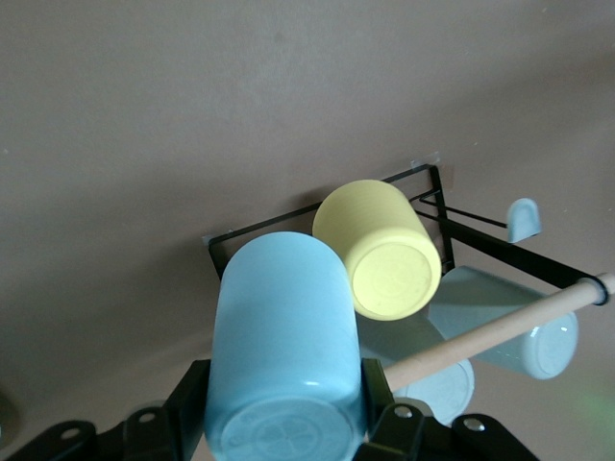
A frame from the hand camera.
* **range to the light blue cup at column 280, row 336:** 136 mm.
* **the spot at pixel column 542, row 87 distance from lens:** 384 mm.
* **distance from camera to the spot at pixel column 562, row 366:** 285 mm.
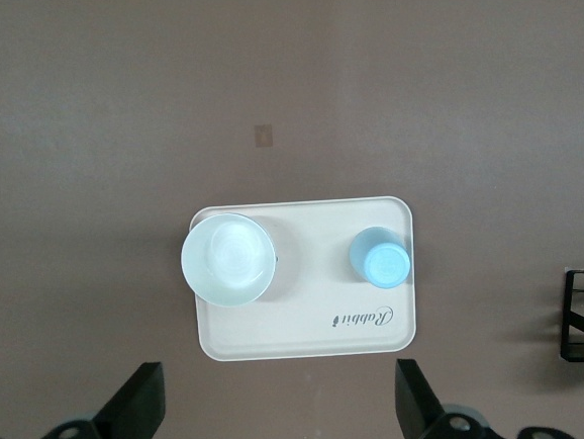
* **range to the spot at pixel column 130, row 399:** 124 mm.
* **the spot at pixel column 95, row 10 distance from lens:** 530 mm.
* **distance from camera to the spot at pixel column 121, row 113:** 541 mm.
